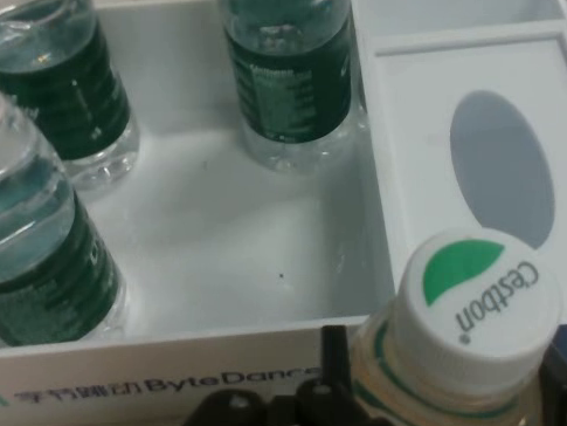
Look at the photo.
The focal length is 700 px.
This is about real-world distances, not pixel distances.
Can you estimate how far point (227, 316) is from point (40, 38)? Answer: 15.4 centimetres.
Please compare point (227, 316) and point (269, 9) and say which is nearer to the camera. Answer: Point (269, 9).
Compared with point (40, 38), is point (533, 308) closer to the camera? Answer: Yes.
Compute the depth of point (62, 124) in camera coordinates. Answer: 35.4 centimetres.
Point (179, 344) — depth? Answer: 26.7 centimetres.
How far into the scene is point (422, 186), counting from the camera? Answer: 30.1 centimetres.
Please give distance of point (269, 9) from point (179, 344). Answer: 14.4 centimetres.
